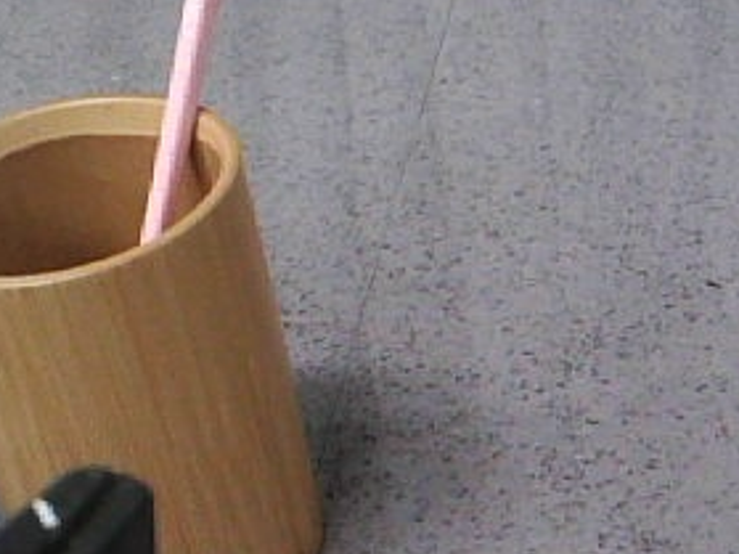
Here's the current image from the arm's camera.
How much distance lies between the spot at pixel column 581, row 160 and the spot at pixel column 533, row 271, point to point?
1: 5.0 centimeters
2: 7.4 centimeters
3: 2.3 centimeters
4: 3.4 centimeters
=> 2
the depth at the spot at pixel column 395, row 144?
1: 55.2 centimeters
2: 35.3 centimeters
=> 1
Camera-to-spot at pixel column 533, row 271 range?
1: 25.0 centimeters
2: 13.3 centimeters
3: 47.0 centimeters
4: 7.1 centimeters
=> 3
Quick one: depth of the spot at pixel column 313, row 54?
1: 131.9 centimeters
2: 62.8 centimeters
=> 2
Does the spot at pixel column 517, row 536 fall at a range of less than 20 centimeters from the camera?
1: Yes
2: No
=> 2
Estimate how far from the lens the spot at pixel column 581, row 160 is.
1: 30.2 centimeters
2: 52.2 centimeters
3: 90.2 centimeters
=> 2
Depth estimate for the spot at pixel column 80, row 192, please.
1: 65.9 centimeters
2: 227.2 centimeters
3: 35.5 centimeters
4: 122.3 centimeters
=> 3
